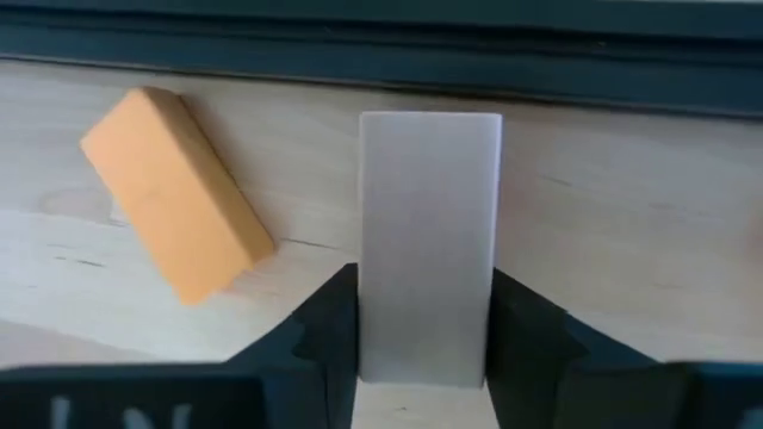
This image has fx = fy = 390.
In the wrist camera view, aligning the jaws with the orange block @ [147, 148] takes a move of 7.5 cm to the left and 3.5 cm up.
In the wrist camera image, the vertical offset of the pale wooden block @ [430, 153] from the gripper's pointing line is 4.0 cm up.
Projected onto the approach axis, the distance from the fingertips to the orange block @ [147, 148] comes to 1.0 cm.
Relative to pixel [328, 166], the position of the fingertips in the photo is lower.
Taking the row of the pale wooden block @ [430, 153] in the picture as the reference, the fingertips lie below it.
